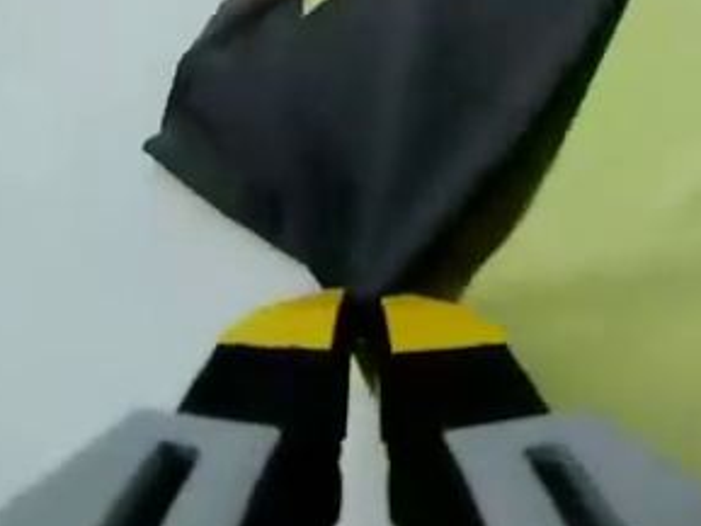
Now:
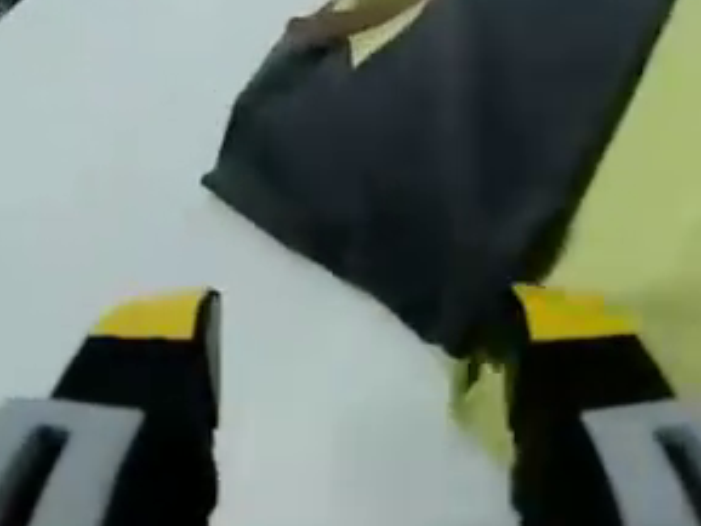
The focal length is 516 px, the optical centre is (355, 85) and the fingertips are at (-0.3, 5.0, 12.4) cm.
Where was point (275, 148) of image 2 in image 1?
[216, 109]
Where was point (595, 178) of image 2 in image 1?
[569, 132]
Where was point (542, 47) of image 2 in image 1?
out of view
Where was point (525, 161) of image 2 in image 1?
[474, 114]
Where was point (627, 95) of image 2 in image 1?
[601, 40]
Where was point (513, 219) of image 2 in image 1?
[454, 179]
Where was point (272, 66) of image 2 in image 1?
[220, 21]
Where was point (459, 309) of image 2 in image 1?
[391, 278]
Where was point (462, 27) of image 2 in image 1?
out of view
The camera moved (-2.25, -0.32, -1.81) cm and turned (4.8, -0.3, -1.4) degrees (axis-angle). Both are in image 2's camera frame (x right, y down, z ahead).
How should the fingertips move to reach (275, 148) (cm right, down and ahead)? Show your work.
Match in image 1: (216, 109)
Lens distortion: small
With the camera's turn undone = (216, 109) rotated by (-4.8, 0.3, 1.4) degrees = (217, 149)
Disparity in x = 217 − 275 = -58 px
Pixels from centre = 217 − 355 = -138 px
Depth = (focal length × move right − pixels from centre × move ahead) ÷ disparity = (516 × (-2.25) − (-138) × (-1.81)) ÷ (-58) = (-1161 − 249.78) ÷ (-58) = -1410.78 ÷ (-58) = 24.3 cm
Right of the camera = (x − centre x) × depth ÷ focal length = (275 − 355) × 24.3 ÷ 516 = -3.8 cm
Down from the camera = (y − centre y) × depth ÷ focal length = (148 − 85) × 24.3 ÷ 516 = 3.0 cm
From the fingertips = (right, down, depth) − fingertips = (-3.8, 3.0, 24.3) − (-0.3, 5.0, 12.4) = (-3.5, -2.0, 11.9) cm
Between the fingers? no
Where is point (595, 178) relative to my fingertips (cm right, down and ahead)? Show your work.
Match in image 1: (569, 132)
Lens distortion: too large to triangulate
Depth ≈ 16.6 cm
Right of the camera ≈ 8.5 cm
Down from the camera ≈ 3.3 cm
From the fingertips = (right, down, depth) − fingertips = (8.5, 3.3, 16.6) − (-0.3, 5.0, 12.4) = (8.8, -1.7, 4.2) cm
Between the fingers? no
